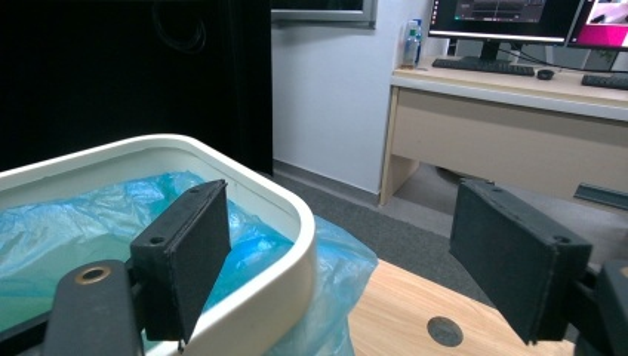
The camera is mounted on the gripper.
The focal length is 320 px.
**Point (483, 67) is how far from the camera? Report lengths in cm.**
The depth is 146.6 centimeters.

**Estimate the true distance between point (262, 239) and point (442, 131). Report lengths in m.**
1.432 meters

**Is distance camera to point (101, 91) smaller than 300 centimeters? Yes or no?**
Yes.

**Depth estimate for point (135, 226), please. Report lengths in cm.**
Estimated at 20.5 centimeters.

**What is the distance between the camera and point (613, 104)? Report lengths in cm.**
That's 106.6 centimeters.

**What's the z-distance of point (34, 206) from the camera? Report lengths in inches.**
Somewhere near 7.4 inches.

